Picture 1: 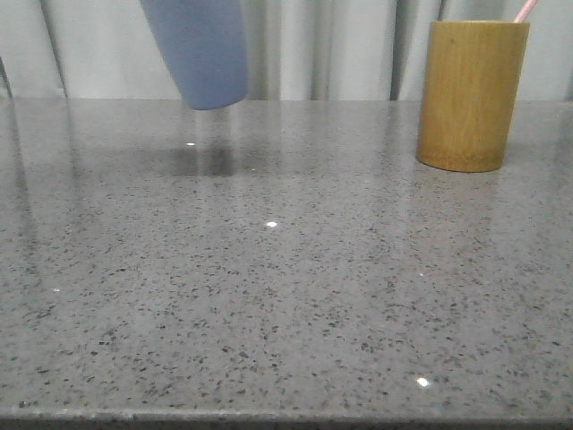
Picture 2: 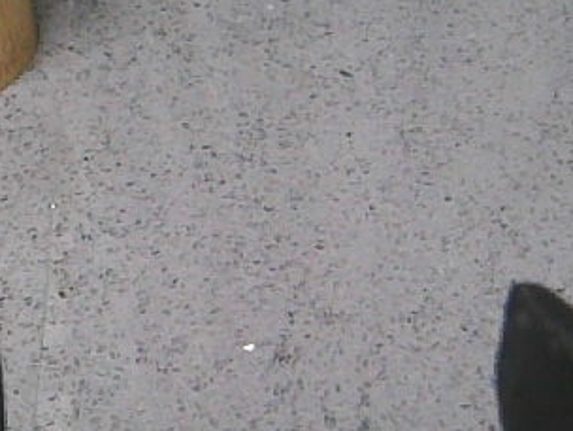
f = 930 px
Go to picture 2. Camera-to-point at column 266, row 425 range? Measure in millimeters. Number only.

316

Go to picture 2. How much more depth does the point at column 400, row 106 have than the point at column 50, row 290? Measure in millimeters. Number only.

52

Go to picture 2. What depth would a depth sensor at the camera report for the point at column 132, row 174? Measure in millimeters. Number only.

369

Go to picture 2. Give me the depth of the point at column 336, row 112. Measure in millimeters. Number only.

390

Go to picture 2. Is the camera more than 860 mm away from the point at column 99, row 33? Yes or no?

no

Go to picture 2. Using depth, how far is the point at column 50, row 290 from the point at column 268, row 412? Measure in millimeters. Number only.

91

